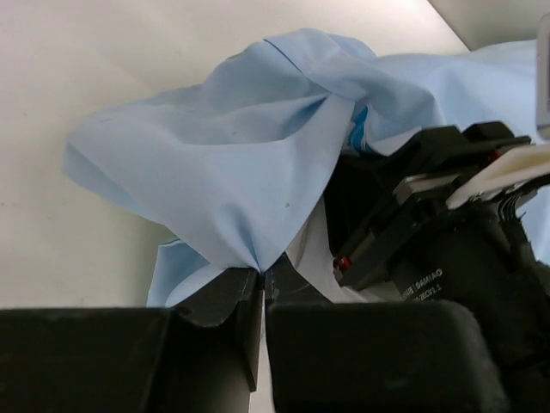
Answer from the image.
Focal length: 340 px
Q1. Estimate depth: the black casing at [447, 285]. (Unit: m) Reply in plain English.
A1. In this image, the depth of the black casing at [447, 285] is roughly 0.139 m.

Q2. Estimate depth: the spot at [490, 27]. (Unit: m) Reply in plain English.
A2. In this image, the depth of the spot at [490, 27] is roughly 0.473 m.

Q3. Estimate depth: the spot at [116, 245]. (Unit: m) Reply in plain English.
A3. In this image, the depth of the spot at [116, 245] is roughly 0.289 m.

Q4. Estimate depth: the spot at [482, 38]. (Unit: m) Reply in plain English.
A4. In this image, the depth of the spot at [482, 38] is roughly 0.493 m.

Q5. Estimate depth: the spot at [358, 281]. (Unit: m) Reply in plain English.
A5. In this image, the depth of the spot at [358, 281] is roughly 0.178 m.

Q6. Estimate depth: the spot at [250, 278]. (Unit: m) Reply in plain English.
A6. In this image, the depth of the spot at [250, 278] is roughly 0.103 m.

